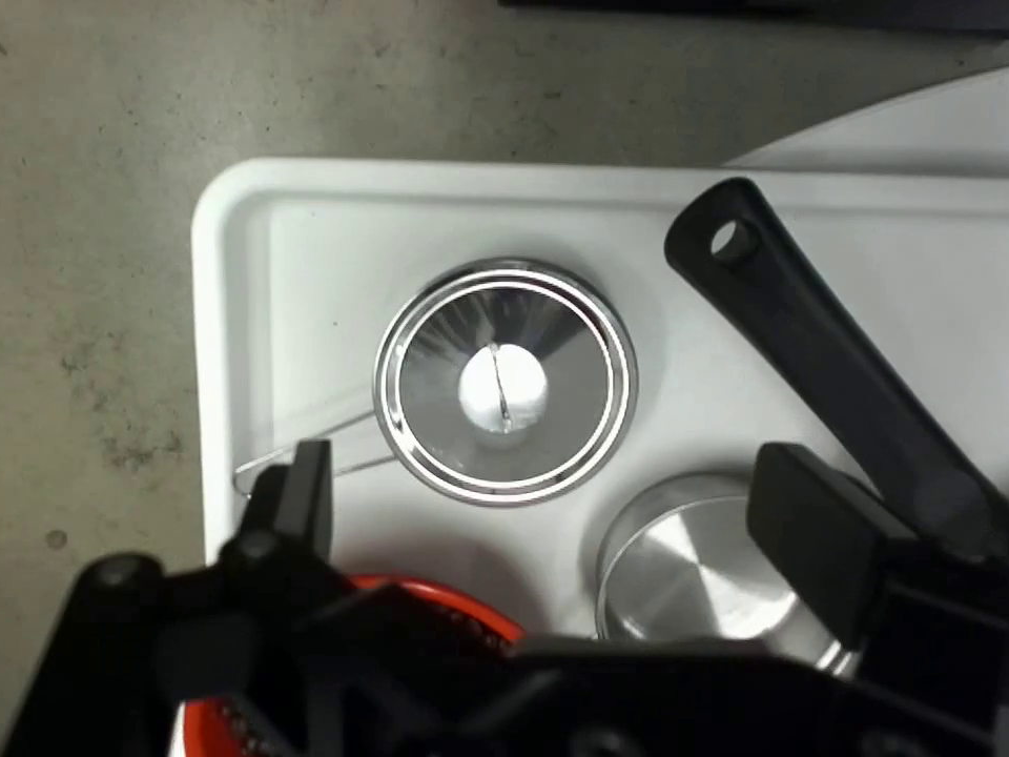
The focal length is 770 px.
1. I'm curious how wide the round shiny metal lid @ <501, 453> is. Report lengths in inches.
Approximately 3.9in.
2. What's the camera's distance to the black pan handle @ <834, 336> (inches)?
Approximately 8.9in.
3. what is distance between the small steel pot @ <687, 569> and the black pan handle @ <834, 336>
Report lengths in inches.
Approximately 5.3in.
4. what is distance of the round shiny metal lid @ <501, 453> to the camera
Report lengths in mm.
Approximately 304mm.
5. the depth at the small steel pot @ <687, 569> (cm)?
Approximately 32.3cm.
